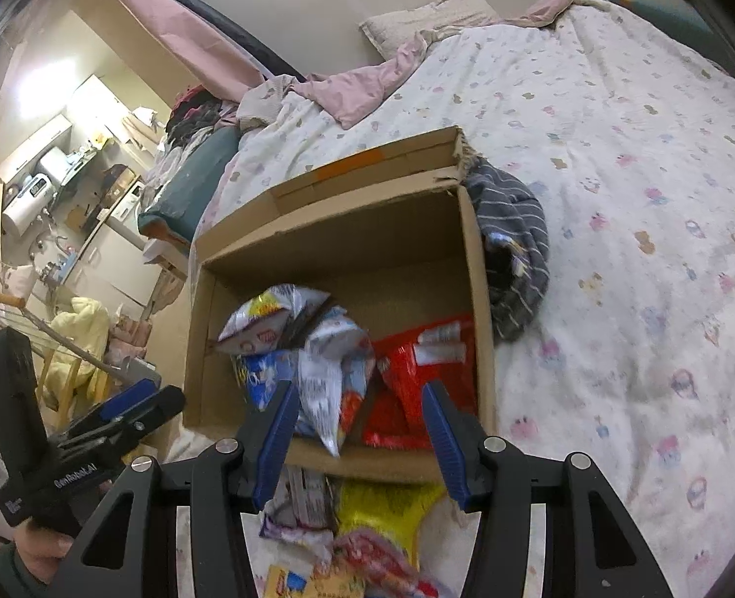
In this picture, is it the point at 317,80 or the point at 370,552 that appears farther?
the point at 317,80

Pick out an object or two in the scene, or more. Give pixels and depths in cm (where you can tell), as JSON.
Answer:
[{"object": "grey striped garment", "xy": [513, 239], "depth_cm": 23.8}, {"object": "white printed bag", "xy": [332, 386], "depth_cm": 22.0}, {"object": "red bag", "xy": [420, 377]}, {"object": "white-and-yellow bag", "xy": [268, 318], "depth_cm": 25.0}, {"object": "open cardboard box", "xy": [332, 239], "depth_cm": 25.7}]

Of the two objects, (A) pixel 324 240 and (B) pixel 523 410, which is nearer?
(B) pixel 523 410

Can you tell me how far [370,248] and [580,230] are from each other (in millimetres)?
214

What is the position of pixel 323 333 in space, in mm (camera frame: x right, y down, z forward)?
(-31, 25, 215)

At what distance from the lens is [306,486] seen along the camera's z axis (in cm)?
21.2

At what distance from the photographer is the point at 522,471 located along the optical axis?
0.206 ft

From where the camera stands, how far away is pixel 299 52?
1.12 metres

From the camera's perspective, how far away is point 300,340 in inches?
11.05

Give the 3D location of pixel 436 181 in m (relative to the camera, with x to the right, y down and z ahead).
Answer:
(0.051, -0.087, 0.210)

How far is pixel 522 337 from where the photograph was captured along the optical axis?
241 mm

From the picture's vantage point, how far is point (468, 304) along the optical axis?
25.9 cm

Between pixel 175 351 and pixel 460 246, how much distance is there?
1794 mm

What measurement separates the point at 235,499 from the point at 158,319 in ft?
8.08

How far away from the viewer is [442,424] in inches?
3.48

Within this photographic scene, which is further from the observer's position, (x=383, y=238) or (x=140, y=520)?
(x=383, y=238)

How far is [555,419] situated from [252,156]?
680mm

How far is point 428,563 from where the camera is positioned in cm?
16.5
